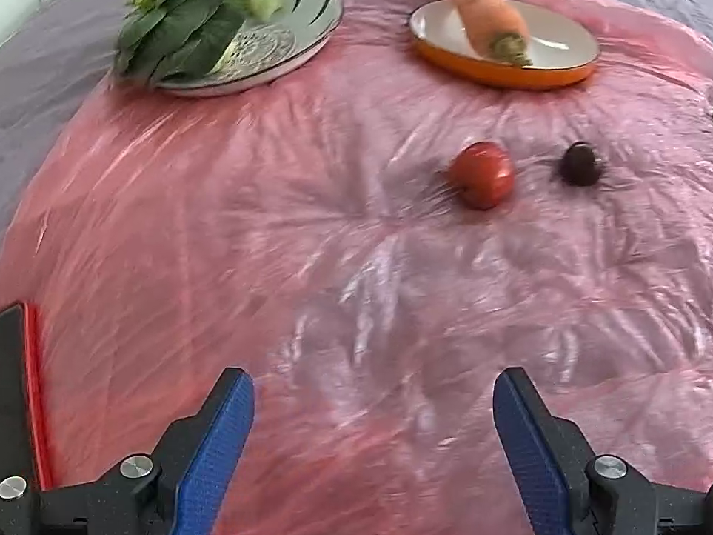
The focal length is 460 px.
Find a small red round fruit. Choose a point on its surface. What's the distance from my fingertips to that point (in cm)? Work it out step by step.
Where the fingertips would meet: pixel (368, 377), depth ≈ 13.1 cm
Small red round fruit: pixel (483, 175), depth ≈ 22.6 cm
Forward = object depth - fingertip depth = 22.6 - 13.1 = 9.5 cm
Right of the fingertips ≈ 5.9 cm
Down from the fingertips ≈ -7.7 cm
Straight-line distance = √(forward² + right² + down²) = √(9.5² + 5.9² + (-7.7)²) = 13.6 cm
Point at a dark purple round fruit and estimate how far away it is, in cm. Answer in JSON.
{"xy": [580, 164], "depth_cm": 23.7}
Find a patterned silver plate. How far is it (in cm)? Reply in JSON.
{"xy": [309, 18], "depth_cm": 38.5}
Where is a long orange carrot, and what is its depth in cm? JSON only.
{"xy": [486, 10], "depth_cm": 31.1}
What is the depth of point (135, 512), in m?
0.06
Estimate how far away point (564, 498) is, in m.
0.07
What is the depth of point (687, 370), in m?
0.17
